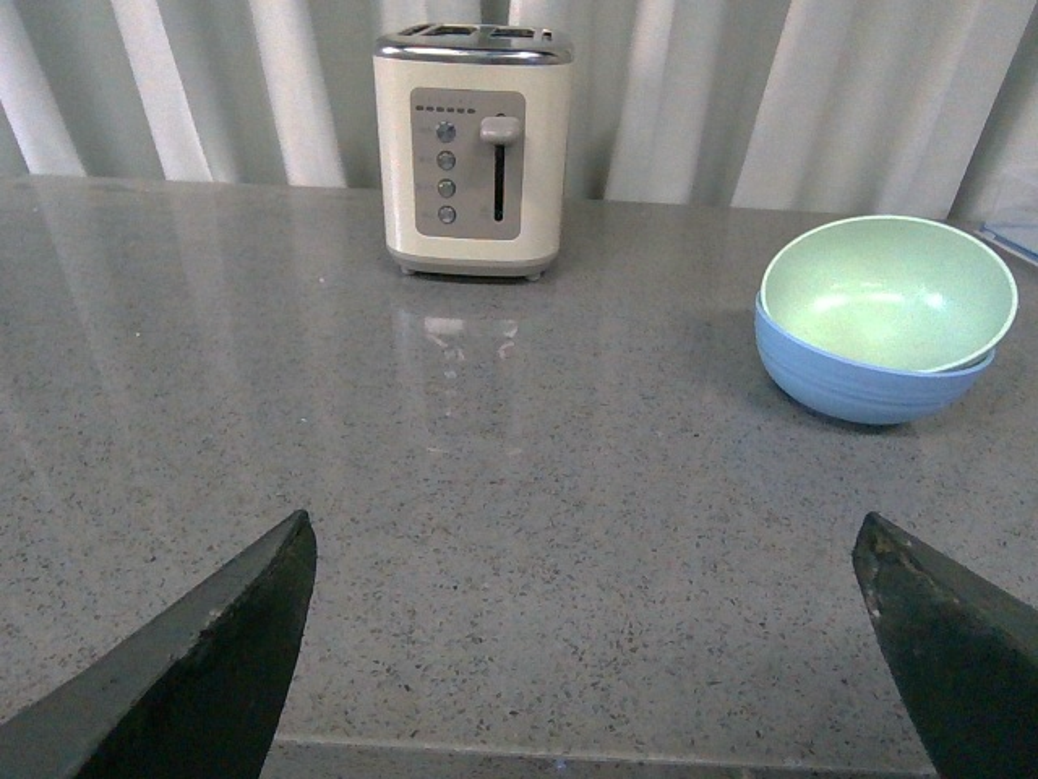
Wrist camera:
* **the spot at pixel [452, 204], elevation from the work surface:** 2.9 in
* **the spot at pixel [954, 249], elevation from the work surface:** 3.6 in
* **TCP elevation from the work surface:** 5.6 in
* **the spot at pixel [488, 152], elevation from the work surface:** 4.5 in
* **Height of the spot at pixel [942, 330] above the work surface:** 1.9 in
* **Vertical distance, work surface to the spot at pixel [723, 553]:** 0.0 in
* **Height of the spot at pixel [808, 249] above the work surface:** 3.2 in
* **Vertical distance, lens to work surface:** 8.4 in
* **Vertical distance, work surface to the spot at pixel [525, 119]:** 5.4 in
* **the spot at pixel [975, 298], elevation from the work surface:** 2.8 in
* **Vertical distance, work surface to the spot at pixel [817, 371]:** 1.8 in
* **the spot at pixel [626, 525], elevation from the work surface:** 0.0 in
